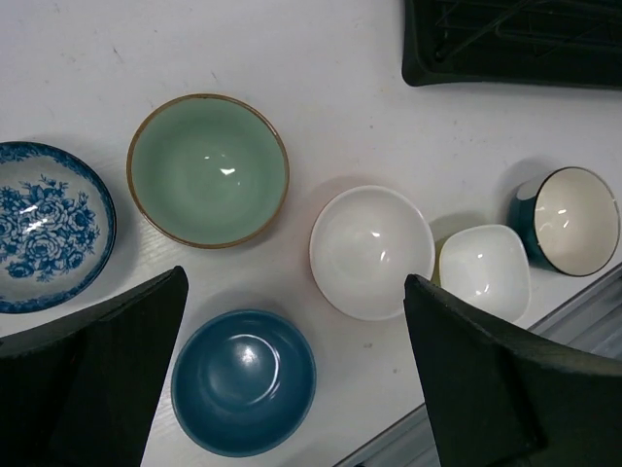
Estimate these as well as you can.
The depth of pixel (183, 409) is 0.30 m.
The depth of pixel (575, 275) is 0.39 m.
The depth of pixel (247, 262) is 0.35 m.
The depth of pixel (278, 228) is 0.36 m.
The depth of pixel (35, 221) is 0.29 m.
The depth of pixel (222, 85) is 0.36 m.
